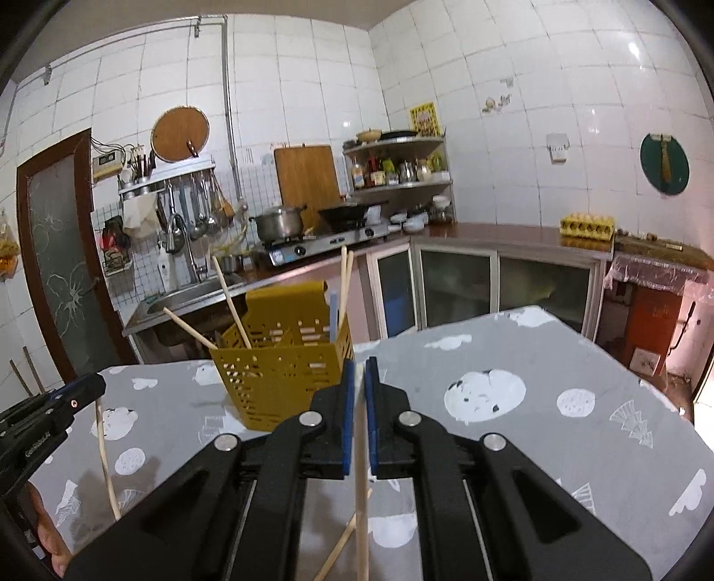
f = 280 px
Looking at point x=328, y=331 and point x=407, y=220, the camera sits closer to point x=328, y=331.
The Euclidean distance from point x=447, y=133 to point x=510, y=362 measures 186 cm.
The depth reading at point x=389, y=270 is 152 cm.
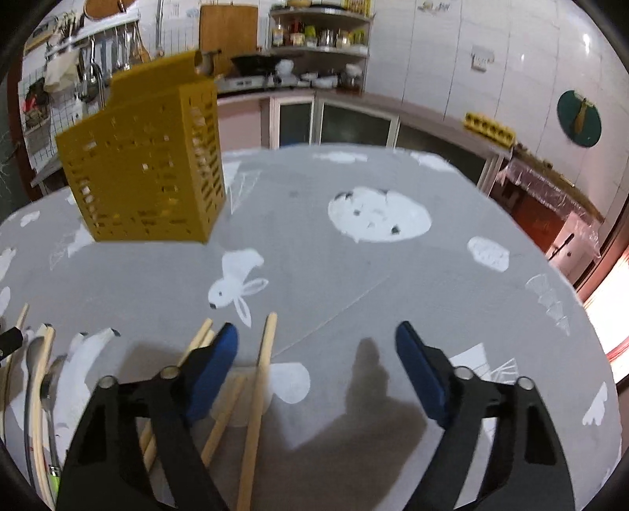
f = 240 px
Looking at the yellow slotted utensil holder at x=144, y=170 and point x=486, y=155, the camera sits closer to the yellow slotted utensil holder at x=144, y=170.
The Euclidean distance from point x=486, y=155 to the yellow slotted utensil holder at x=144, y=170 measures 110 cm.
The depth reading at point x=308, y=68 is 152 cm.
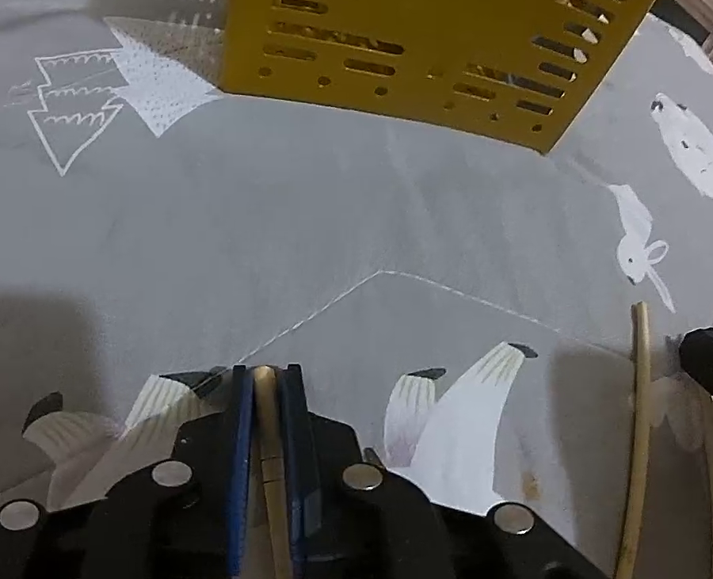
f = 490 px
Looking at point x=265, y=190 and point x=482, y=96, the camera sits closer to point x=265, y=190.
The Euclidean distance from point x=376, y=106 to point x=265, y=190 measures 6 cm.
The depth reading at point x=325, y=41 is 15 cm.
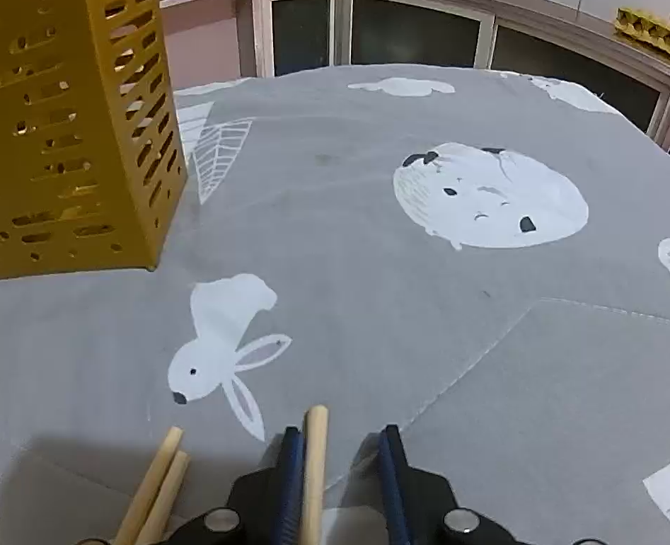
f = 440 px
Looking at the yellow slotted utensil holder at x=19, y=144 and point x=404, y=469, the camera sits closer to point x=404, y=469.
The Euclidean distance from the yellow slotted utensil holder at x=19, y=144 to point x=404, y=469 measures 17 cm.
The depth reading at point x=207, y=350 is 14 cm.
